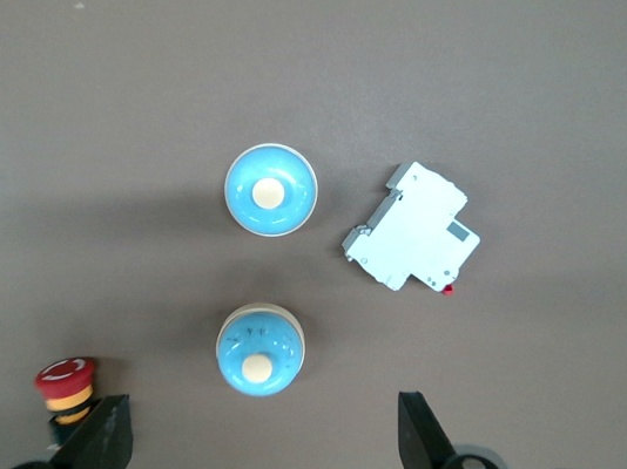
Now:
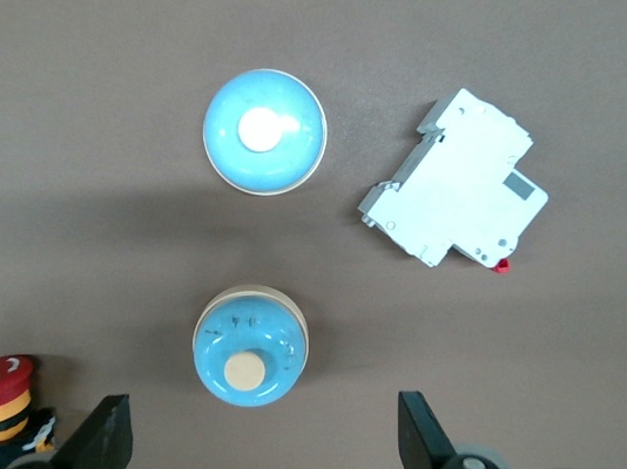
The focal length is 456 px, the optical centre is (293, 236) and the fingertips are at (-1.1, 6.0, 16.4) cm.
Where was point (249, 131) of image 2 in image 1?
[260, 195]
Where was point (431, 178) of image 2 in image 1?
[394, 226]
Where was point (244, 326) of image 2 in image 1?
[256, 335]
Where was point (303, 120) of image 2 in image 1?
[299, 183]
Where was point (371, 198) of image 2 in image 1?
[351, 238]
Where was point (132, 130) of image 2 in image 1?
[171, 186]
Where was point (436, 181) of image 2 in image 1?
[398, 228]
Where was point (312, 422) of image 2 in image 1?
[308, 408]
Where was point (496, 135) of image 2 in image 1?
[440, 195]
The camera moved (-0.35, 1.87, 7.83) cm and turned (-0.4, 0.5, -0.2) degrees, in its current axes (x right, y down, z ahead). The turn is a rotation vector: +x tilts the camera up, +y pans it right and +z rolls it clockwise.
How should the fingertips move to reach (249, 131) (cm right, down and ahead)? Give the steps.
Same point in image 1: (260, 195)
Lens distortion: small
Without the rotation = (260, 195) rotated by (0.4, -0.5, 0.2) degrees = (256, 192)
Shift in y = 192 - 131 = 61 px
Pixels from centre = 192 - 236 = -44 px
Depth = (focal length * move down - pixels from centre * move ahead) / shift = (456 * 1.87 - (-44) * 7.83) / 61 = (852.72 - (-344.52)) / 61 = 1197.24 / 61 = 19.6 cm
Right of the camera = (x - centre x) * depth / focal length = (249 - 293) * 19.6 / 456 = -1.9 cm
Down from the camera = (y - centre y) * depth / focal length = (131 - 236) * 19.6 / 456 = -4.5 cm
From the fingertips = (right, down, depth) - fingertips = (-1.9, -4.5, 19.6) - (-1.1, 6.0, 16.4) = (-0.8, -10.5, 3.2) cm
Between the fingers? no
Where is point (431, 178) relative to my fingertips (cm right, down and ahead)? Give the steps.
Same point in image 1: (394, 226)
Lens distortion: small
Without the rotation = (394, 226) rotated by (0.4, -0.5, 0.2) degrees = (390, 223)
Shift in y = 223 - 178 = 45 px
Pixels from centre = 223 - 236 = -13 px
Depth = (focal length * move down - pixels from centre * move ahead) / shift = (456 * 1.87 - (-13) * 7.83) / 45 = (852.72 - (-101.79)) / 45 = 954.51 / 45 = 21.2 cm
Right of the camera = (x - centre x) * depth / focal length = (431 - 293) * 21.2 / 456 = 6.4 cm
Down from the camera = (y - centre y) * depth / focal length = (178 - 236) * 21.2 / 456 = -2.7 cm
From the fingertips = (right, down, depth) - fingertips = (6.4, -2.7, 21.2) - (-1.1, 6.0, 16.4) = (7.5, -8.7, 4.8) cm
Between the fingers? no
